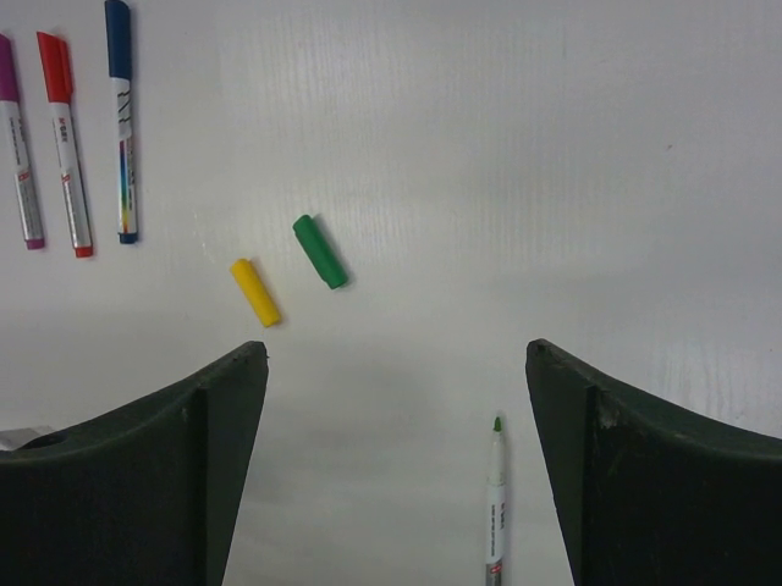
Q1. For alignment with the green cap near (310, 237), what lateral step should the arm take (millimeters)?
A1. Left by 46 millimeters.

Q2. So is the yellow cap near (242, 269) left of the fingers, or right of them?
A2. Left.

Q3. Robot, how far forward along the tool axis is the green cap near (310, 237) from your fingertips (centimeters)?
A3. 10.6 centimeters.

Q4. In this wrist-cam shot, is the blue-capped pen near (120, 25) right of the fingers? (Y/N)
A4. N.

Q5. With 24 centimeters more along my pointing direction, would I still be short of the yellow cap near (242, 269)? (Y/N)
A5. N.

